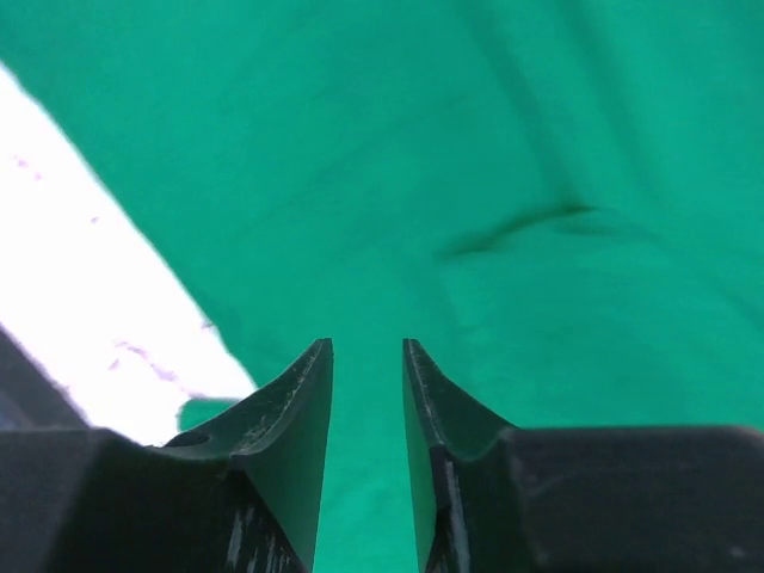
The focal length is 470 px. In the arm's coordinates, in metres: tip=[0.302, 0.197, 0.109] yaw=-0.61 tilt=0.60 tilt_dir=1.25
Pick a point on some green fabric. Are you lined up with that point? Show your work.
Green fabric: at (478, 145)
Where the gripper would land, going straight down: (408, 272)
Gap right in the image ≈ 0.032 m
Gap up in the image ≈ 0.061 m
Image right, in the arm's axes = (cos(yaw), sin(yaw)) = (cos(-0.61), sin(-0.61)) = (0.820, -0.573)
Image up, in the arm's axes = (-sin(yaw), cos(yaw)) = (0.573, 0.820)
Move = gap right × image right + gap up × image up = 0.032 × (0.820, -0.573) + 0.061 × (0.573, 0.820) = (0.061, 0.032) m
Target = tip + move = (0.302, 0.197) + (0.061, 0.032) = (0.363, 0.229) m
Distance to move = √(0.061² + 0.032²) = 0.069 m
Lined up (within 0.02 m)? 0.069 ≥ 0.02, so no
